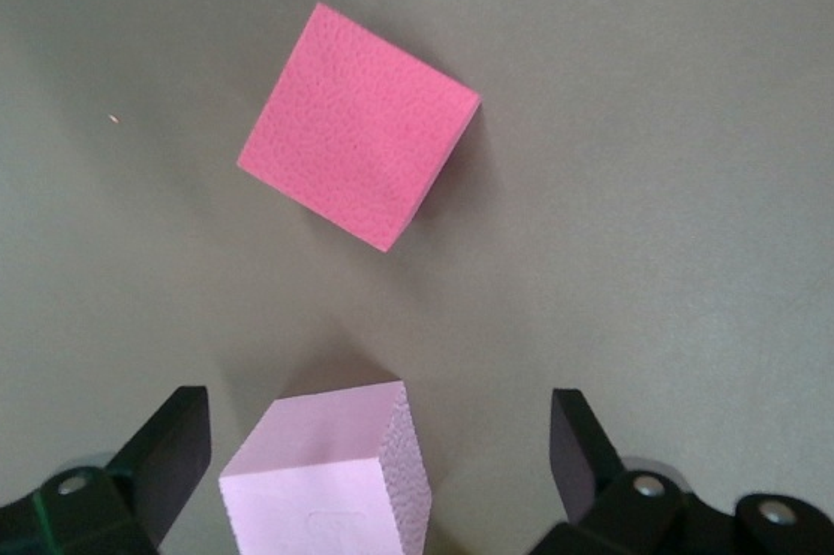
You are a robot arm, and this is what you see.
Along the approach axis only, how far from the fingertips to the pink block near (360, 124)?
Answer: I'd say 1.1 inches.
